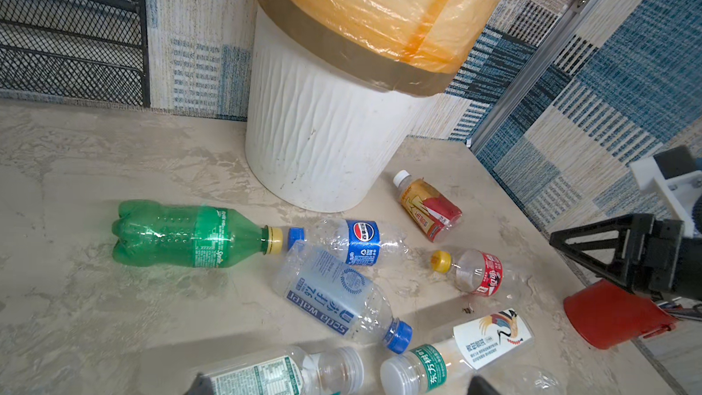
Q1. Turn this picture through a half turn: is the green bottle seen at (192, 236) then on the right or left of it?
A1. Right

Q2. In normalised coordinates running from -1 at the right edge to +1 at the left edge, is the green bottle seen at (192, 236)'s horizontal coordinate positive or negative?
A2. Positive

